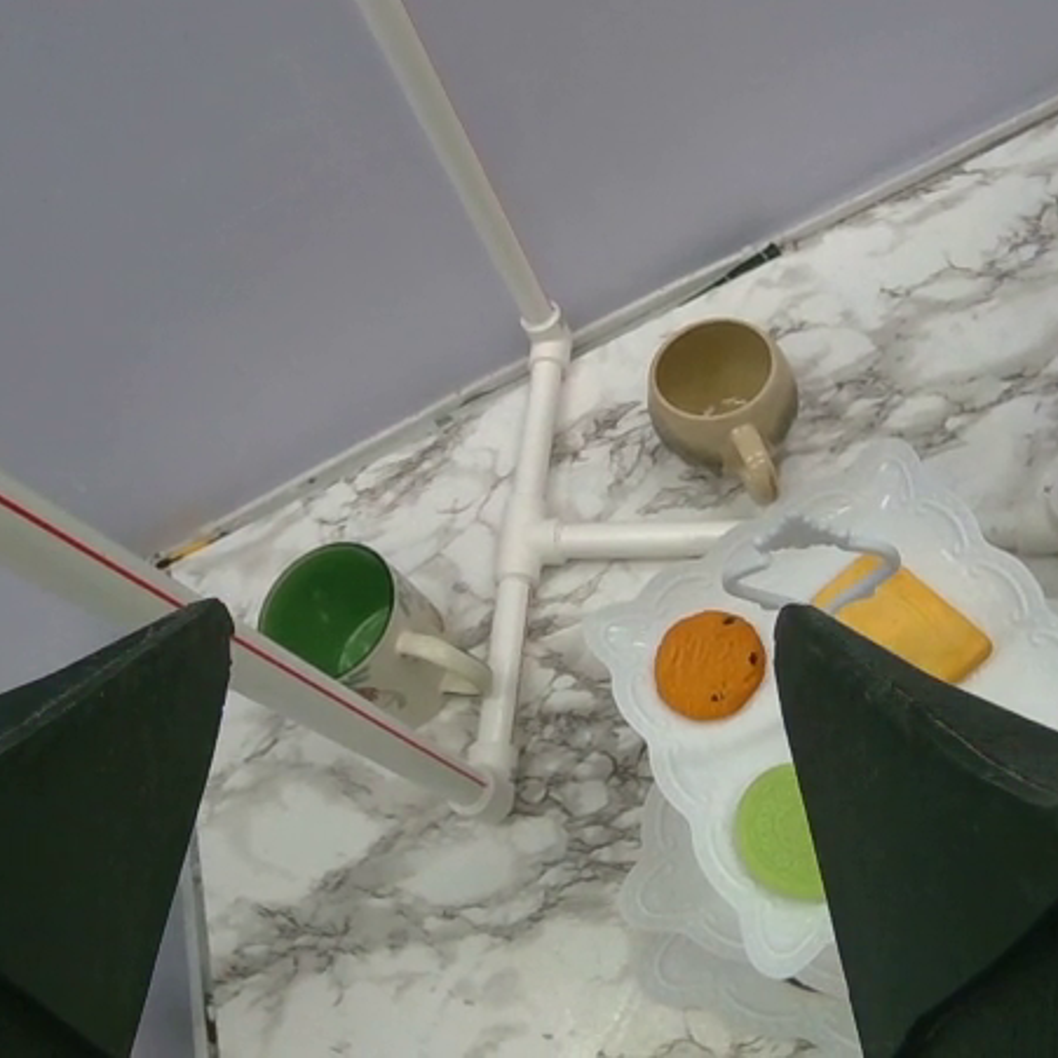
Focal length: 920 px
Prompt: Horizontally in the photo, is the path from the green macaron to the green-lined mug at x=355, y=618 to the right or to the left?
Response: left

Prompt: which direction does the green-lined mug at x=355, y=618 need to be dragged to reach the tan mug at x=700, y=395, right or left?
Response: right

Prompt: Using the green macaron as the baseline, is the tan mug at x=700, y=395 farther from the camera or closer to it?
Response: farther

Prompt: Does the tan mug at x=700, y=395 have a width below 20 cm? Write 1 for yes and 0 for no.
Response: 1

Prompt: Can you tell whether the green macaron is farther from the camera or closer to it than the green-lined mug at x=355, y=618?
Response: closer

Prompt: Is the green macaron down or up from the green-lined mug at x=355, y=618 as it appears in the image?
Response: down

